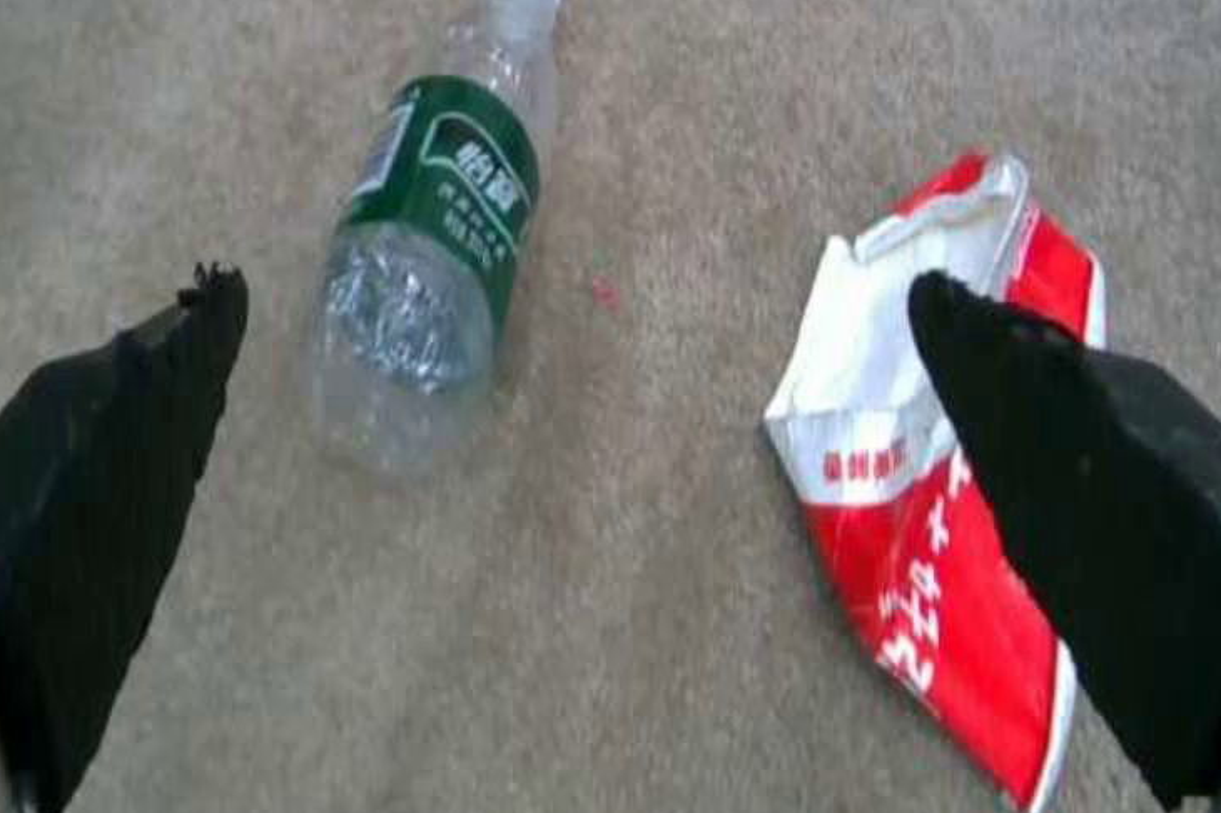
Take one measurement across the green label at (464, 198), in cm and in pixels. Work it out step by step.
True size ≈ 5.2 cm
Edge pixels: (370, 157), (527, 226)
Size in pixels = sqrt((527 - 370)^2 + (226 - 157)^2) = 171 px
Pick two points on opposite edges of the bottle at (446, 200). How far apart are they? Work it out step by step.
True size ≈ 5.4 cm
Edge pixels: (359, 179), (529, 221)
Size in pixels = sqrt((529 - 359)^2 + (221 - 179)^2) = 175 px
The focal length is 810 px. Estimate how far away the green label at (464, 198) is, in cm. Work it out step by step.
Distance = focal length * true size / size in pixels = 810 * 5.2 / 171 = 24.6 cm
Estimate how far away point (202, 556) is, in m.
0.255
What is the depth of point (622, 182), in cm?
32.2
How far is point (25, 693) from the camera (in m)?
0.070
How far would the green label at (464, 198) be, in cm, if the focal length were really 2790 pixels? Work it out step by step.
Distance = focal length * true size / size in pixels = 2790 * 5.2 / 171 = 84.8 cm
